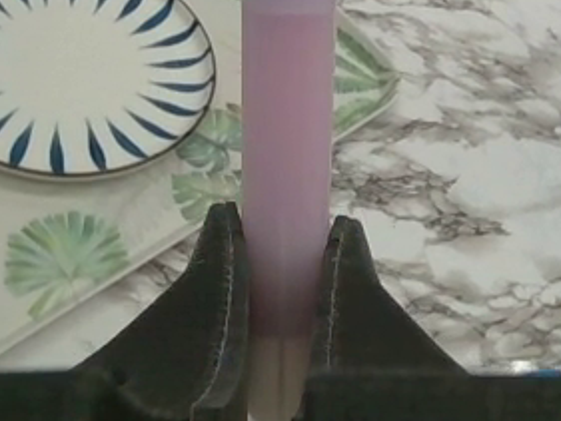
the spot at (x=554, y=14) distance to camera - 75.5 cm.
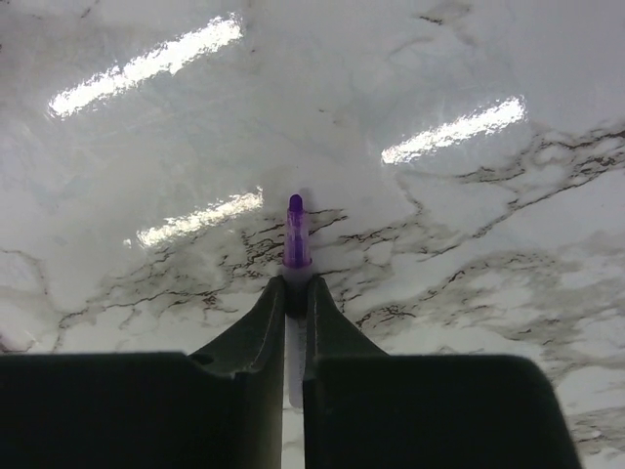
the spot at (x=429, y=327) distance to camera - 16.0 cm.
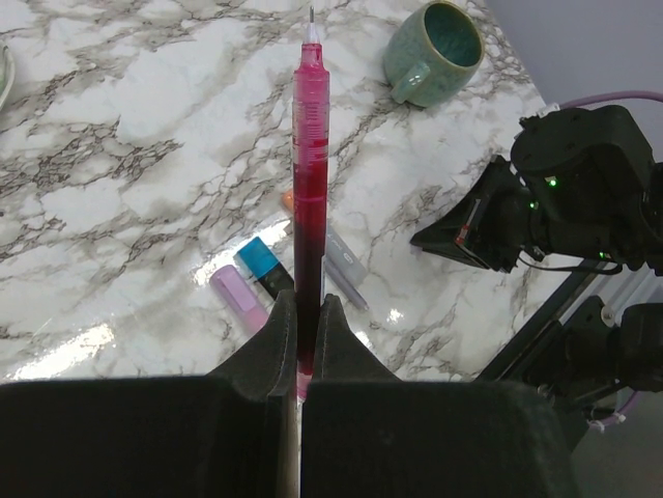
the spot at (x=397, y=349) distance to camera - 43.1 cm.
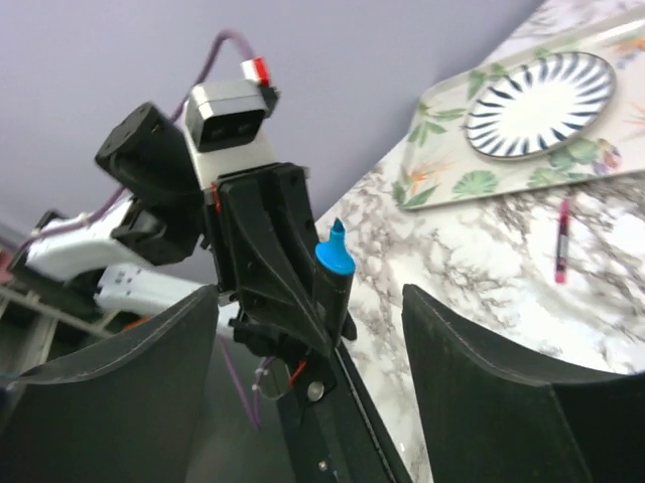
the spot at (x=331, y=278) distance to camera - 21.4 cm.
